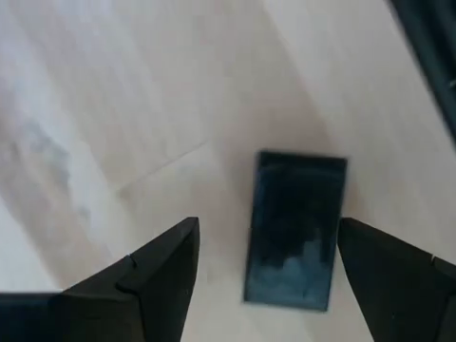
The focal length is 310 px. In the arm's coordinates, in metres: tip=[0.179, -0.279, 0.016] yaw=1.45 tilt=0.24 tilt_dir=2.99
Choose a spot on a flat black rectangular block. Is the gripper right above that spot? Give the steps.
Flat black rectangular block: pixel (294, 228)
Going straight down, the gripper lands at: (266, 221)
Offset right in the image ≈ 0.010 m
Offset up in the image ≈ -0.002 m
Image right, in the arm's axes = (cos(yaw), sin(yaw)) = (cos(1.45), sin(1.45)) = (0.121, 0.993)
Image up, in the arm's axes = (-sin(yaw), cos(yaw)) = (-0.993, 0.121)
Move = offset right · image right + offset up · image up = 0.010 · (0.121, 0.993) + (-0.002) · (-0.993, 0.121) = (0.003, 0.010) m
New position = tip + move = (0.179, -0.279) + (0.003, 0.010) = (0.182, -0.269) m
Length of the move = √(0.003² + 0.010²) = 0.010 m
Lined up (within 0.02 m)? 0.010 < 0.02, so yes
